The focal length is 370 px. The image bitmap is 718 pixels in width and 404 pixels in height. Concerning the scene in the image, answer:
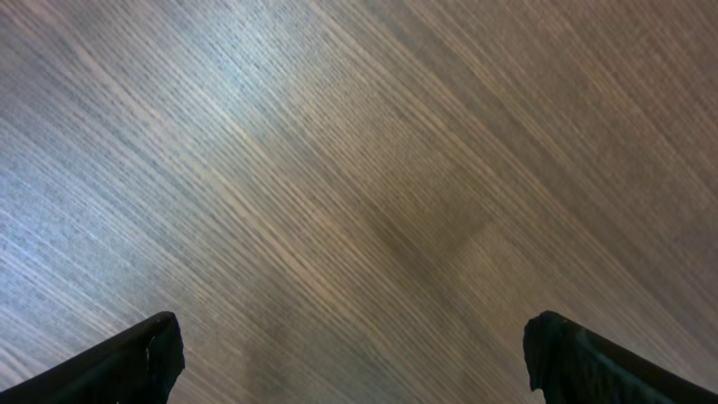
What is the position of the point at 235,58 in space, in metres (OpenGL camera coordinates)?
(-0.061, 0.070, -0.175)

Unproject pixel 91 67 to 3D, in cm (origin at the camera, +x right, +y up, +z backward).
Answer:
(-12.6, 6.3, -16.8)

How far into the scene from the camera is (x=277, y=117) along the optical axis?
18.0cm

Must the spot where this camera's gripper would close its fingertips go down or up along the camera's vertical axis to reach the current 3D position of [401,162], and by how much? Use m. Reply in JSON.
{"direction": "up", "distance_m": 0.055}

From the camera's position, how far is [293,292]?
19.0 cm

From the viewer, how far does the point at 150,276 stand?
18.1cm

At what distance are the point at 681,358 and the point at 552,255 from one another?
11.2 cm

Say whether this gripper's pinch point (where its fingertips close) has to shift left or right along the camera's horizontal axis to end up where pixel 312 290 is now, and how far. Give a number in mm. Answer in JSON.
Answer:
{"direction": "left", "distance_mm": 24}

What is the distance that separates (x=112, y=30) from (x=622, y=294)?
0.304m

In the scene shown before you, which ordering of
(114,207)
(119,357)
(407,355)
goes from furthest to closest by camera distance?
(407,355) > (114,207) > (119,357)

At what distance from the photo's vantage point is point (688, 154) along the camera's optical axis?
0.681ft

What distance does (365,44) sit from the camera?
18.1 centimetres

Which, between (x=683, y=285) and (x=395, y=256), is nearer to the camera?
(x=395, y=256)

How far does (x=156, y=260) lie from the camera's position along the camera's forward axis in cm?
18.1

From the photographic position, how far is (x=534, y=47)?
19.1 centimetres

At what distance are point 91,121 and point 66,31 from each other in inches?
1.62

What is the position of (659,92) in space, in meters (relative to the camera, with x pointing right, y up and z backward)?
(0.167, 0.062, -0.202)

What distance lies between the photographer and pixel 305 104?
0.594 ft

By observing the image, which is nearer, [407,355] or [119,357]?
[119,357]

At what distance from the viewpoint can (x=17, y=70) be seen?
0.541 ft

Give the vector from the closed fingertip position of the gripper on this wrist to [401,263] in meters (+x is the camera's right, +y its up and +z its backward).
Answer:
(0.023, 0.002, -0.100)

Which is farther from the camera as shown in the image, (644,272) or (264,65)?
(644,272)

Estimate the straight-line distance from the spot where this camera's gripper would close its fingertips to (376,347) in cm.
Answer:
11.3

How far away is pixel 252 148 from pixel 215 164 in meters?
0.020

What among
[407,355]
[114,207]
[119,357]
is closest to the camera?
[119,357]

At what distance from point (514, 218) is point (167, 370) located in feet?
0.576

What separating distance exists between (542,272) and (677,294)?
90 millimetres
